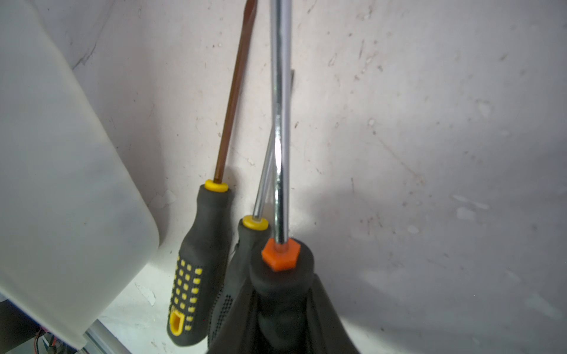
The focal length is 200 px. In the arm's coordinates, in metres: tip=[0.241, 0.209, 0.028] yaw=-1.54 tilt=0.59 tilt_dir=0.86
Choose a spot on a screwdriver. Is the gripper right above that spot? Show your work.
Screwdriver: pixel (205, 245)
Spot straight below the gripper: (294, 270)
Gap right in the image ≈ -0.046 m
Gap up in the image ≈ 0.012 m
Image right, in the arm's axes = (cos(yaw), sin(yaw)) = (cos(-1.54), sin(-1.54)) = (0.031, -1.000)
Image up, in the arm's axes = (-sin(yaw), cos(yaw)) = (1.000, 0.031)
Move = gap right × image right + gap up × image up = -0.046 × (0.031, -1.000) + 0.012 × (1.000, 0.031) = (0.011, 0.046) m
Target = tip + move = (0.241, 0.209) + (0.011, 0.046) = (0.252, 0.255) m
Length of the move = √(0.011² + 0.046²) = 0.047 m
Lined up (within 0.02 m)? 0.047 ≥ 0.02, so no
